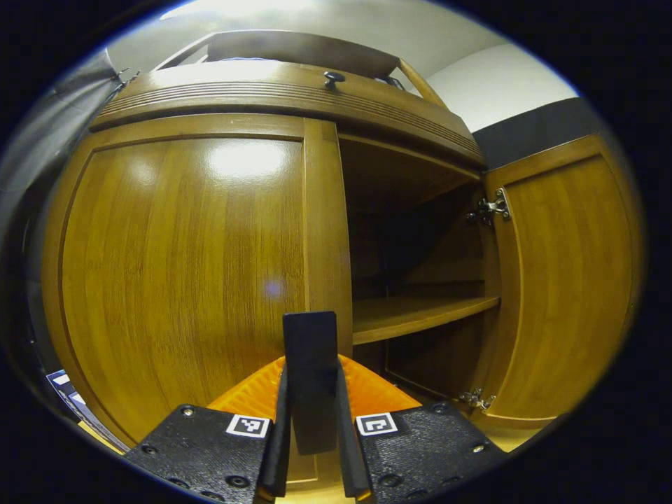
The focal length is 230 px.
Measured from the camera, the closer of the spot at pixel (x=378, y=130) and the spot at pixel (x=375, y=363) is the spot at pixel (x=378, y=130).
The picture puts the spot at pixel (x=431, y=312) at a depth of 9.8 inches.
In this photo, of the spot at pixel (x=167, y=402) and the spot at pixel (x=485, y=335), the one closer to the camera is the spot at pixel (x=167, y=402).
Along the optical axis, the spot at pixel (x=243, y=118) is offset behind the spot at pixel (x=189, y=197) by 0.9 inches.
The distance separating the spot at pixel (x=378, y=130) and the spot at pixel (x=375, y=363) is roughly 24.8 inches.
